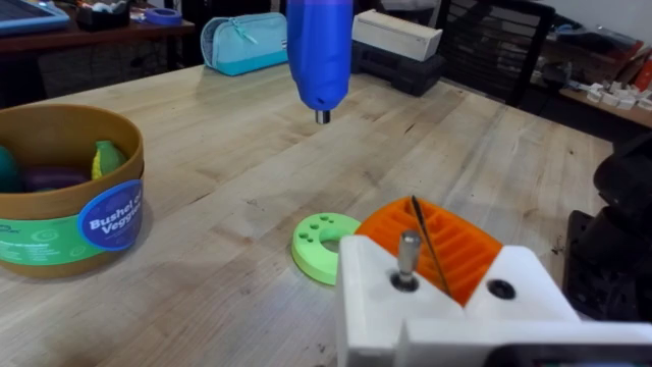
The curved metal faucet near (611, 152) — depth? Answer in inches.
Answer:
I'd need a view that shows the curved metal faucet, and this one doesn't.
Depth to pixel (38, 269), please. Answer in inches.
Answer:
11.3 in
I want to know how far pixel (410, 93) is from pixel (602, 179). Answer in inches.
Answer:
17.1 in
